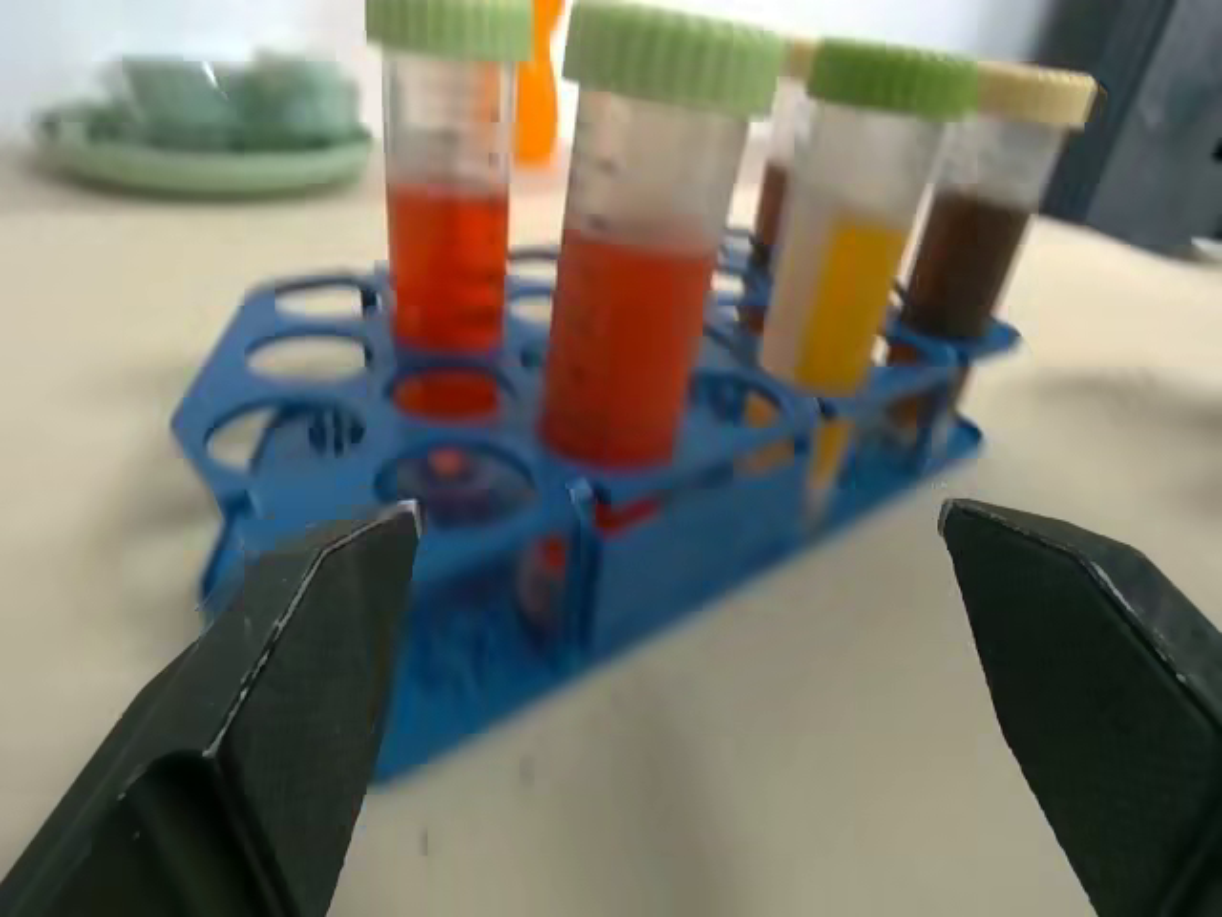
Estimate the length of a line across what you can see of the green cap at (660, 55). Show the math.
Actual span ≈ 3.7 cm
Endpoints: (567, 39), (778, 76)
Span in the image = √((778 − 567)² + (76 − 39)²) = 214 px
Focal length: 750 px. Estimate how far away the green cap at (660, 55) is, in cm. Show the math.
Depth = focal length × actual span ÷ span in the image = 750 × 3.7 ÷ 214 = 13.0 cm
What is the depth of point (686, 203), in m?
0.135
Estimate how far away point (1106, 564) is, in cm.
7.3
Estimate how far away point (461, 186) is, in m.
0.188
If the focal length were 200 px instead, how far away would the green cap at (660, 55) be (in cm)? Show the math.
Depth = focal length × actual span ÷ span in the image = 200 × 3.7 ÷ 214 = 3.5 cm
